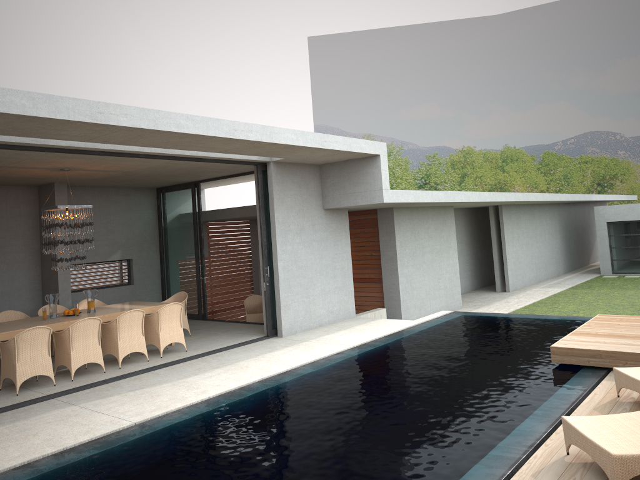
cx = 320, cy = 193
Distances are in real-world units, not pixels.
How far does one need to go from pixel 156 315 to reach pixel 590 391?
21.0 ft

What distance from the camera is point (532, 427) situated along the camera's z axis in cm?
501

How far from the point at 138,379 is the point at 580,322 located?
291 inches

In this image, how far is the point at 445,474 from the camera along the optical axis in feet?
13.8

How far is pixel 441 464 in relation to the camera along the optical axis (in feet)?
14.4

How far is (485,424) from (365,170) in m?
6.17

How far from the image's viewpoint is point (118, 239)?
1305 cm

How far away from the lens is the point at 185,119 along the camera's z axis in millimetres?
7052

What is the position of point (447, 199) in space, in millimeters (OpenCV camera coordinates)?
(2901, 123, 12535)

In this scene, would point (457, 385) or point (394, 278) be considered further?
point (394, 278)

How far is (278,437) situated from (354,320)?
6379 millimetres

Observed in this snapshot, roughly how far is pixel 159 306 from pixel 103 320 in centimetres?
106

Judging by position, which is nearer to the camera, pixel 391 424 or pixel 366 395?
pixel 391 424

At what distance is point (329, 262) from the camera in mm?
11409

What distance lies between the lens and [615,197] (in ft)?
85.0

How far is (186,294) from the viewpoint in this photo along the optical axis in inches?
429

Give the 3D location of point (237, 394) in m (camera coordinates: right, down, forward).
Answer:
(-1.01, 2.46, 6.77)

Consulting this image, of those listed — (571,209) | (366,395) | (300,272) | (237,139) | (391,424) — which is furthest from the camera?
(571,209)

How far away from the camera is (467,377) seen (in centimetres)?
678

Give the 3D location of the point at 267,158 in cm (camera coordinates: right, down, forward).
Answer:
(-97, -66, 1029)

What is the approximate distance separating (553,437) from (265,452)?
8.21 feet

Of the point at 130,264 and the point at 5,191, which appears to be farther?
the point at 130,264

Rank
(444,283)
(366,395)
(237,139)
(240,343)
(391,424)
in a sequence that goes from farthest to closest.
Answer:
1. (444,283)
2. (240,343)
3. (237,139)
4. (366,395)
5. (391,424)
